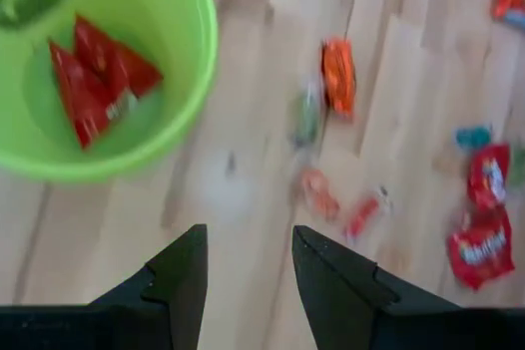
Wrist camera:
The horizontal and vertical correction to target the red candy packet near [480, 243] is 26.7 cm right and 12.4 cm down.
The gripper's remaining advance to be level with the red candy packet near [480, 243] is 20.5 cm.
